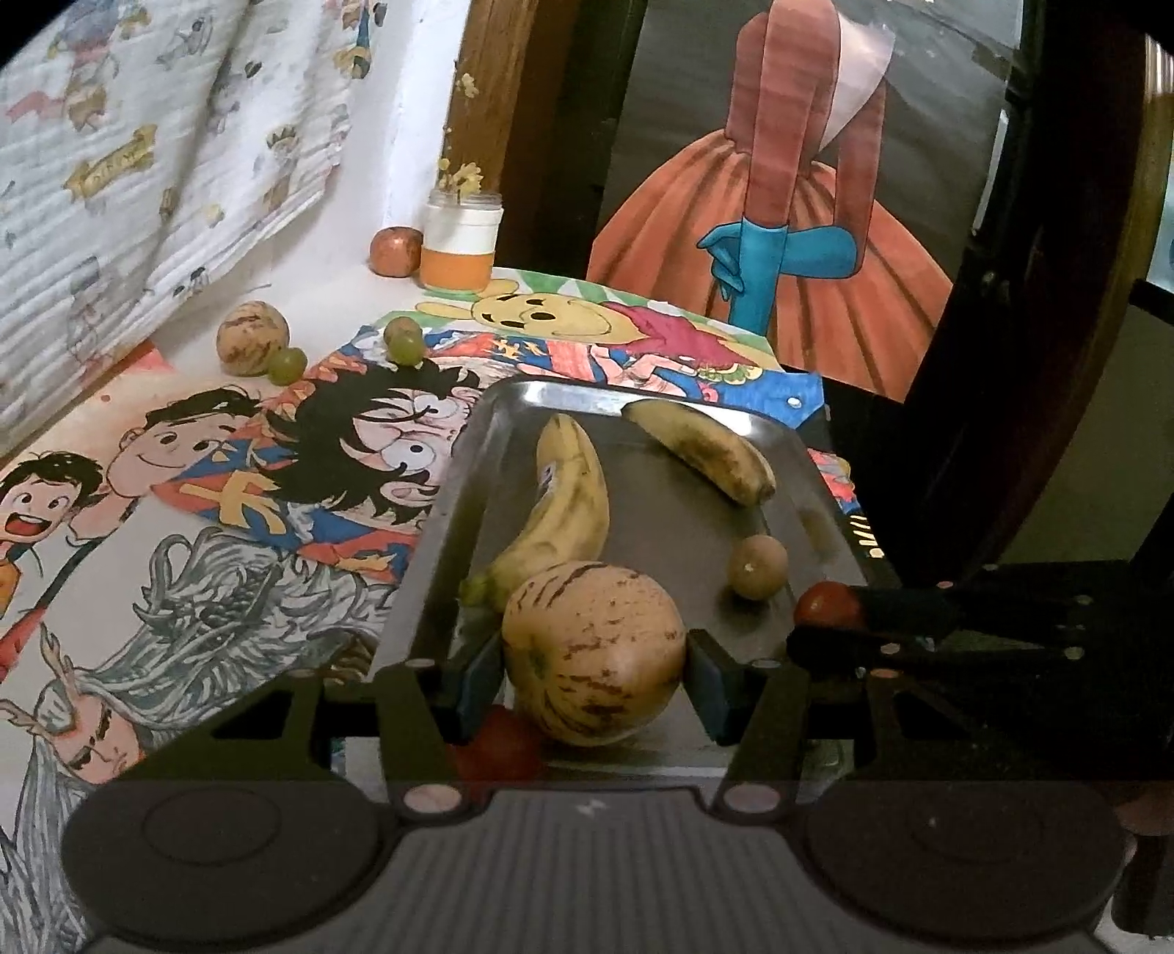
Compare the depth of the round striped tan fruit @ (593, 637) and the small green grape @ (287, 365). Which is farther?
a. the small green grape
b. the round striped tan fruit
a

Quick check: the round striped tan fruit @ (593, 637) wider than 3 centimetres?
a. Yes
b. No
a

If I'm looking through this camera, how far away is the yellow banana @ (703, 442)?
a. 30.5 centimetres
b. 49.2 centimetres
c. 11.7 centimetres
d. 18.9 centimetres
a

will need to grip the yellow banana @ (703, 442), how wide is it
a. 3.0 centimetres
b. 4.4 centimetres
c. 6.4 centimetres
a

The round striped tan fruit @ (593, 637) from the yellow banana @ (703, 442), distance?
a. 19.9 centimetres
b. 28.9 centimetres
a

